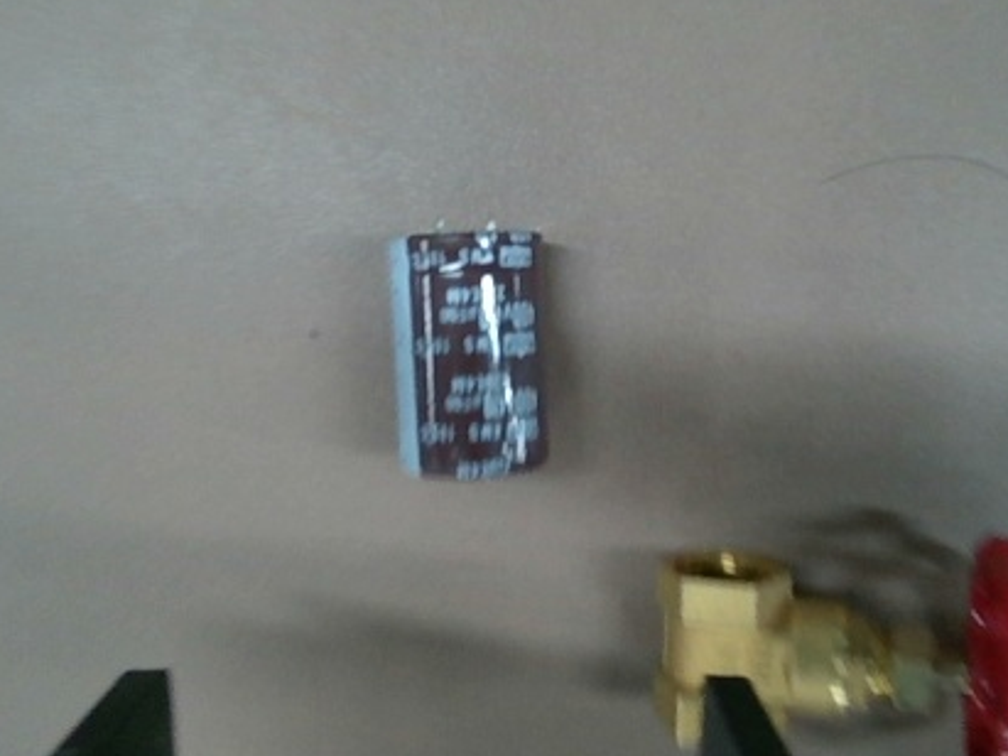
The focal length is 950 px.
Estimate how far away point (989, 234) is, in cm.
19.3
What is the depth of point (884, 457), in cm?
19.8
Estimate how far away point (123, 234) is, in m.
0.21
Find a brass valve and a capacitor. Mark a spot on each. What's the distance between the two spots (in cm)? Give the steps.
Brass valve: pixel (857, 654), depth: about 17.9 cm
Capacitor: pixel (472, 354), depth: about 18.0 cm
Offset in the image plane: about 9.2 cm
Depth offset = 18.0 - 17.9 = 0.1 cm
Distance = sqrt(offset in the image plane^2 + depth offset^2) = sqrt(9.2^2 + 0.1^2) = 9.2 cm
